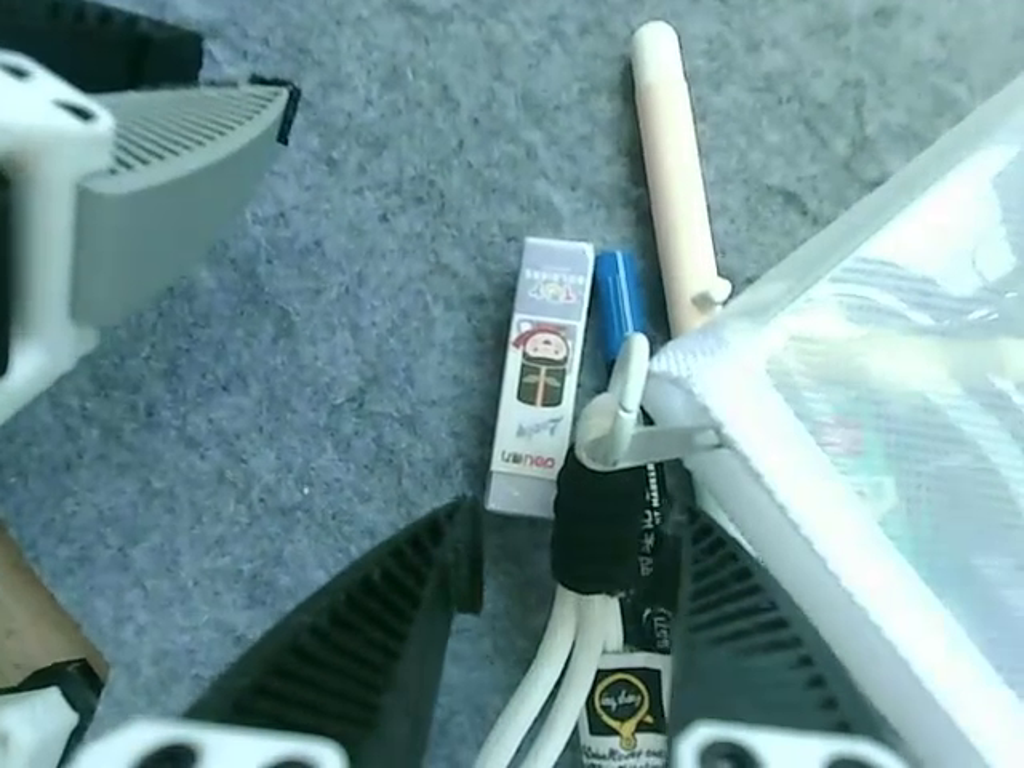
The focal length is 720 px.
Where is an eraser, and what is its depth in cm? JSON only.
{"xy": [556, 271], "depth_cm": 15.6}
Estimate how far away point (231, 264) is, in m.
0.174
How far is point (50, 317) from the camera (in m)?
0.095
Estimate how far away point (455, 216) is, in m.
0.174
